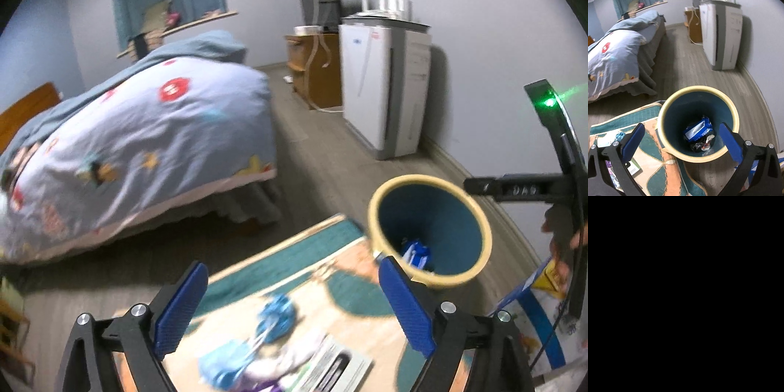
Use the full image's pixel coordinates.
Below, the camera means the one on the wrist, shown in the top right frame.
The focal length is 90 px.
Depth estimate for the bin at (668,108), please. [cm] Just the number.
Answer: 32.0
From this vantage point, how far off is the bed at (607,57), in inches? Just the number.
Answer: 12.2
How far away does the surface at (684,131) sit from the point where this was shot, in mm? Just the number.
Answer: 452
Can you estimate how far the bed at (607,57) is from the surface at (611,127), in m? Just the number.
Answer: 0.353
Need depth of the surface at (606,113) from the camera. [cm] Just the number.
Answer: 65.6
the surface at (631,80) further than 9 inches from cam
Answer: yes
